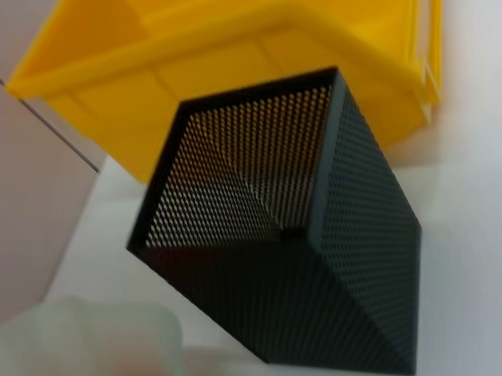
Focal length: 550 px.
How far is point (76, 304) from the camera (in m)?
0.273
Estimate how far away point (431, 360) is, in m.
0.226
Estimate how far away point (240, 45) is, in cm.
25.2
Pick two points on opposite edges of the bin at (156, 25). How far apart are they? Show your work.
Real size ~ 23.3 cm
Edges: (22, 61), (440, 61)
Apparent size = 440 - 22 = 418 px
